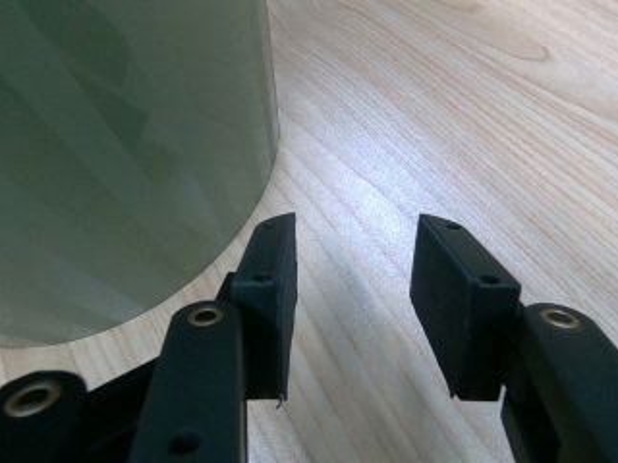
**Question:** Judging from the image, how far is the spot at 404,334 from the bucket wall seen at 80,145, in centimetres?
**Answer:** 10 centimetres

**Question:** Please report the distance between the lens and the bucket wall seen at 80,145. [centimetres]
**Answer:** 8 centimetres

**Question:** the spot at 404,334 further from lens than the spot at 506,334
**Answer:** yes

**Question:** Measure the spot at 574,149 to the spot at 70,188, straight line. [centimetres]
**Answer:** 16 centimetres

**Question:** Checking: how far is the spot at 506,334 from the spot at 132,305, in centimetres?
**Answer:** 11 centimetres

